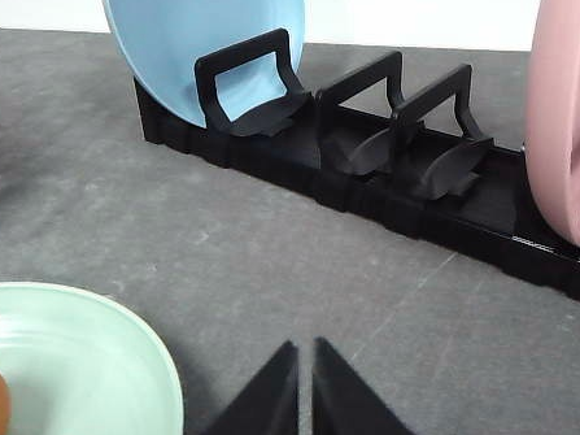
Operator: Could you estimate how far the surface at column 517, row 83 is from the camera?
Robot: around 586 mm
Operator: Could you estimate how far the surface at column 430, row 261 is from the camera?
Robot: around 347 mm
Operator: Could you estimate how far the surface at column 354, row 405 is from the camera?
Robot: around 95 mm
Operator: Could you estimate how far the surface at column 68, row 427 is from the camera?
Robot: around 250 mm
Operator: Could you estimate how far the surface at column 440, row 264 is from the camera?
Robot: around 345 mm
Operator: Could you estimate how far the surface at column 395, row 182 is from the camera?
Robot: around 366 mm
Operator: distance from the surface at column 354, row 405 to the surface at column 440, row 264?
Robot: around 262 mm
